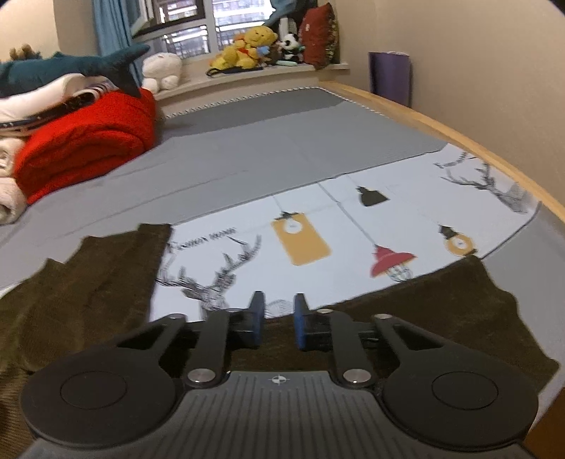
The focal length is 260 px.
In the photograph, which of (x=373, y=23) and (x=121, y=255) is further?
(x=373, y=23)

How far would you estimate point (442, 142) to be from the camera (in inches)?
24.48

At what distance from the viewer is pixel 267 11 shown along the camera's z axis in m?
1.53

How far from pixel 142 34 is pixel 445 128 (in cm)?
214.3

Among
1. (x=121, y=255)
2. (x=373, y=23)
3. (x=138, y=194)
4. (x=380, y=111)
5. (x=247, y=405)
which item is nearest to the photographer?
(x=247, y=405)

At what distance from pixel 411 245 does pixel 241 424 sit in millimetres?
407

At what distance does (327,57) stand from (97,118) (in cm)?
113.8

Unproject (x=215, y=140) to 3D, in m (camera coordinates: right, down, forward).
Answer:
(-0.199, -0.311, 0.806)

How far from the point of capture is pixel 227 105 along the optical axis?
3.769 feet

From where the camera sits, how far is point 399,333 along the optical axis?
7.9cm

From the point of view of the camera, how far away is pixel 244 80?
1.18 m

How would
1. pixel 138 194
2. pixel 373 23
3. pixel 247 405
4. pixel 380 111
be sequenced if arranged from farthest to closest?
pixel 373 23, pixel 380 111, pixel 138 194, pixel 247 405

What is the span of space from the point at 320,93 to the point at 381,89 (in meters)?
0.31

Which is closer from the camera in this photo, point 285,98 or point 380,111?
point 380,111

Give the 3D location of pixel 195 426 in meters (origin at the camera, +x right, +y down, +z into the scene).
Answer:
(-0.016, 0.037, 0.040)

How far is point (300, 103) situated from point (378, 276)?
93.0cm

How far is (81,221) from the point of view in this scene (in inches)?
22.21

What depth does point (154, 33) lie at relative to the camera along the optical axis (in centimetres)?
144.3

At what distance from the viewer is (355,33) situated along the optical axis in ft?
3.51

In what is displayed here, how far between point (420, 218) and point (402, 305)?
0.640 ft

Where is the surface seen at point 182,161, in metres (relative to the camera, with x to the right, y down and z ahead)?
(-0.275, -0.218, 0.717)

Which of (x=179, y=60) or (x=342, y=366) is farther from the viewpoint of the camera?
(x=179, y=60)

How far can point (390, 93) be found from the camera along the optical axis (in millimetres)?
1072
